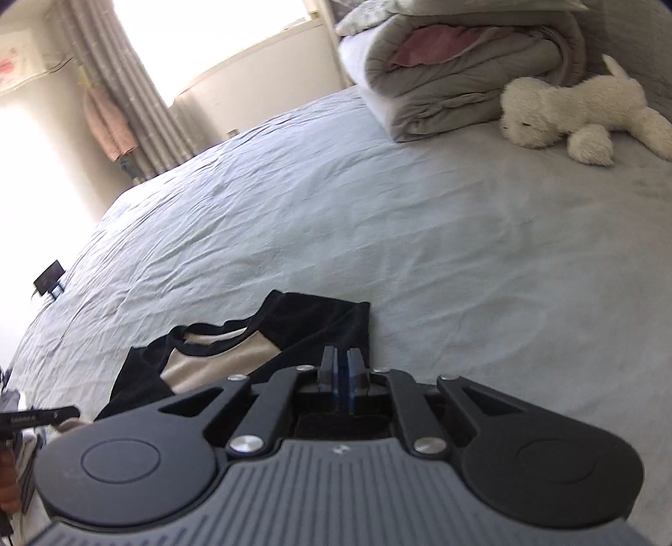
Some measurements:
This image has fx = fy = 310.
1. the spot at pixel (414, 537) or the spot at pixel (200, 40) nearer to camera
It's the spot at pixel (414, 537).
2. Tell me the distance from the viewpoint to the spot at pixel (594, 347). A rough figure will do.
I'd say 18 cm.
3. Distance of the spot at pixel (241, 359) from the lens? A rough figure will do.
That's 29 cm.
